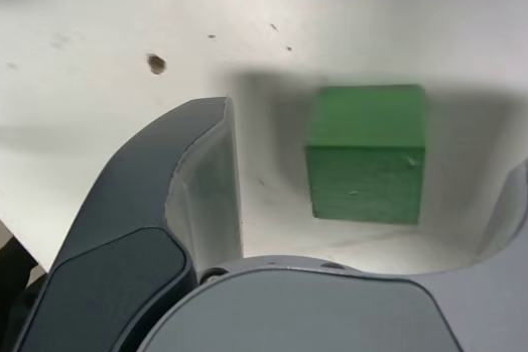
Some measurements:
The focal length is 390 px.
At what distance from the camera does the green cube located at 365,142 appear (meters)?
0.135 m
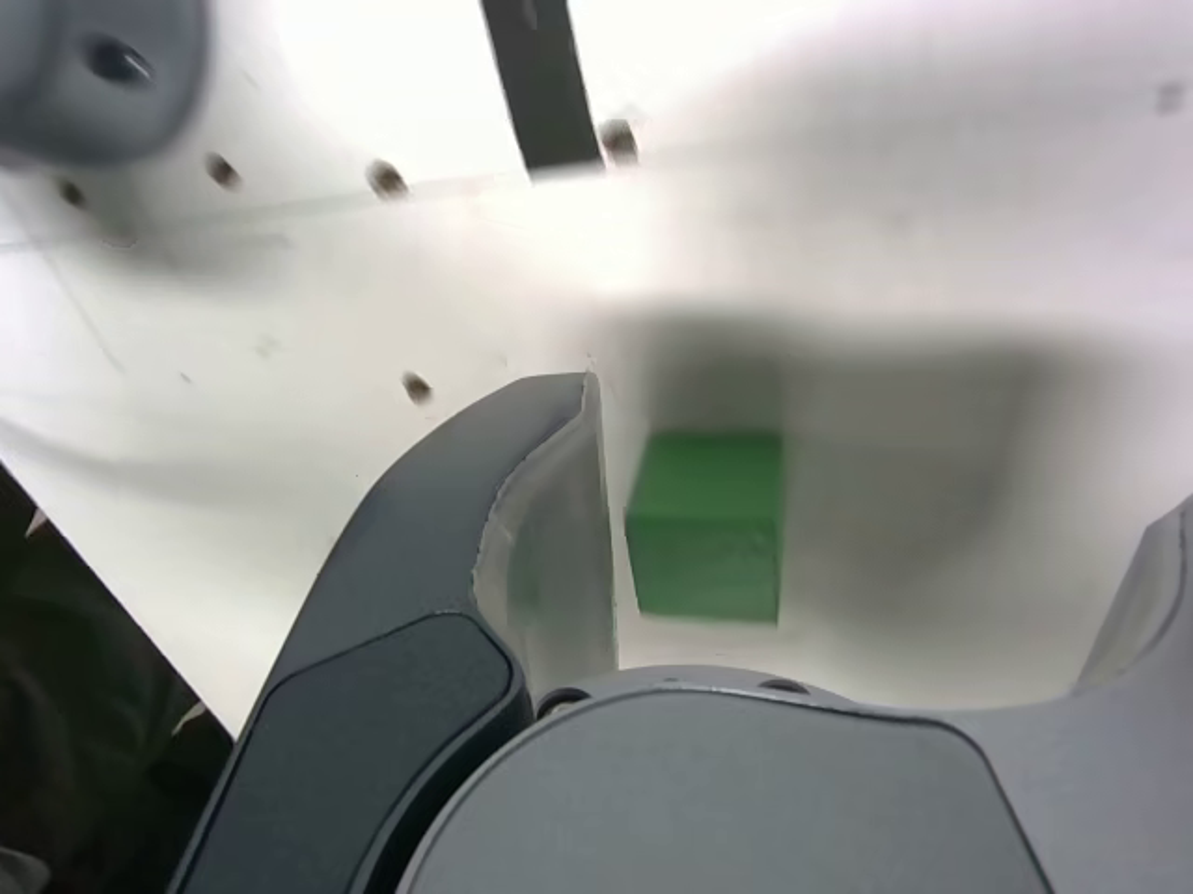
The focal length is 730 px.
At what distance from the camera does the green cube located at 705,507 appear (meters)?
0.190 m
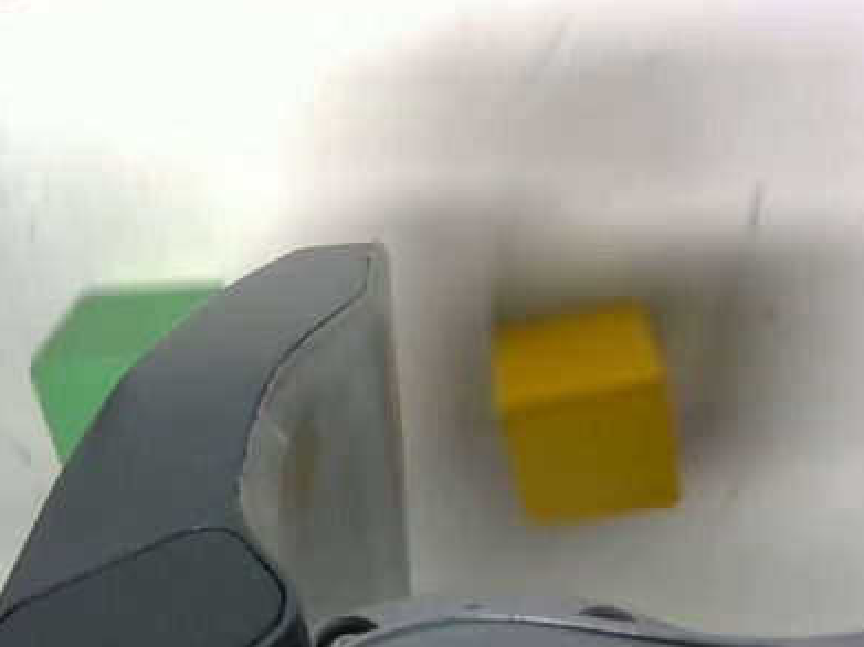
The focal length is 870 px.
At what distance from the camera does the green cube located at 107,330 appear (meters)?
0.222 m
